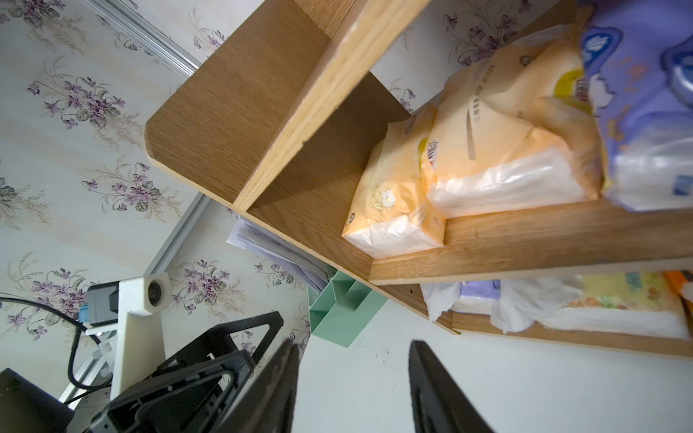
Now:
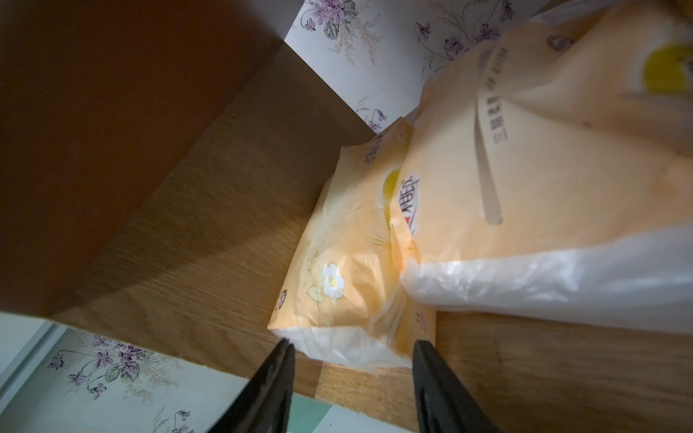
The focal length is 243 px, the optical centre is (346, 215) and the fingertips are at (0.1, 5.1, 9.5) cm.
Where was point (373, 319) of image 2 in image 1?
[411, 214]
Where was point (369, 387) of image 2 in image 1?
[404, 266]
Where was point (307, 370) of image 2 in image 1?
[364, 265]
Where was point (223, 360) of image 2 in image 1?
[320, 248]
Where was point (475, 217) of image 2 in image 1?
[464, 157]
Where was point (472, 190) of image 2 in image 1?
[463, 145]
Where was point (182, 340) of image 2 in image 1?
[300, 233]
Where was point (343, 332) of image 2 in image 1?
[395, 221]
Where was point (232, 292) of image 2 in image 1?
[321, 213]
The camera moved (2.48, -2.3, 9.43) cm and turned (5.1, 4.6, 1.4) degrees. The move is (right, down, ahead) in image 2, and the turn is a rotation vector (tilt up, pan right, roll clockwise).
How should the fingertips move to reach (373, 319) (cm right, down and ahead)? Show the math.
Same point in image 1: (411, 214)
Lens distortion: small, but non-square pixels can throw off triangulation
Depth by eye: about 8.9 cm
Right of the camera: about 1.0 cm
Down from the camera: about 3.6 cm
Offset = (right, down, depth) - fingertips = (1.0, 3.6, 8.9) - (0.1, 5.1, 9.5) = (0.9, -1.5, -0.6) cm
Would closing now pinch that exact spot? maybe
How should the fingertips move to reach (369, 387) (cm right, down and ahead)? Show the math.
Same point in image 1: (404, 266)
Lens distortion: small
Without the rotation = (404, 266) rotated by (-5.1, -4.6, -1.4) degrees = (386, 287)
Parallax in y = 287 - 387 = -100 px
Pixels from centre = 287 - 215 = 72 px
Depth = (focal length * move down - pixels from centre * move ahead) / parallax = (243 * (-2.3) - 72 * 9.43) / (-100) = (-558.9 - 678.96) / (-100) = -1237.86 / (-100) = 12.4 cm
Right of the camera: about 1.1 cm
Down from the camera: about 8.2 cm
Offset = (right, down, depth) - fingertips = (1.1, 8.2, 12.4) - (0.1, 5.1, 9.5) = (1.0, 3.1, 2.9) cm
Would closing now pinch that exact spot? no
